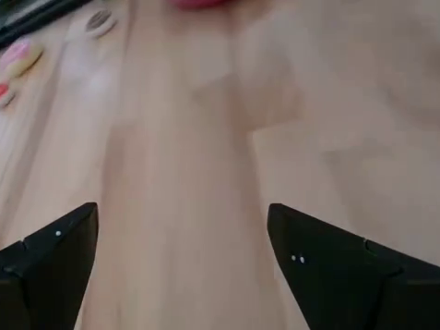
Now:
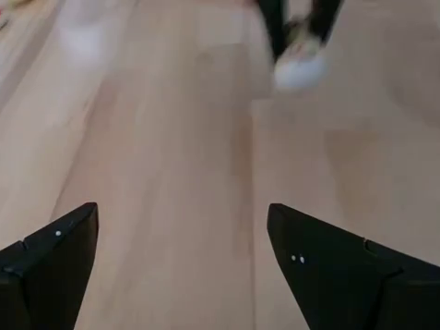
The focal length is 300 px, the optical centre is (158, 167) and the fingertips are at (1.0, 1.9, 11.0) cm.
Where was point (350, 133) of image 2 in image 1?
[351, 148]
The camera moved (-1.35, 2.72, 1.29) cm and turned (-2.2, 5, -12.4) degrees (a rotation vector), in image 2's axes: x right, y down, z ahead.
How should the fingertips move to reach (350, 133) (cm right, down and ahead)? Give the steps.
In image 1: (351, 148)
Lens distortion: small
Corrected for the turn = (351, 148) rotated by (2.2, -5, 12.4) degrees = (317, 175)
Shift in y = 175 - 133 = 42 px
Pixels from centre = 175 - 167 = 8 px
Depth = (focal length × move down - pixels from centre × move ahead) / shift = (300 × 2.72 - 8 × 1.29) / 42 = (816 - 10.32) / 42 = 805.68 / 42 = 19.2 cm
Right of the camera = (x - centre x) × depth / focal length = (350 - 158) × 19.2 / 300 = 12.3 cm
Down from the camera = (y - centre y) × depth / focal length = (133 - 167) × 19.2 / 300 = -2.2 cm
From the fingertips = (right, down, depth) - fingertips = (12.3, -2.2, 19.2) - (1.0, 1.9, 11.0) = (11.3, -4.1, 8.2) cm
Between the fingers? no
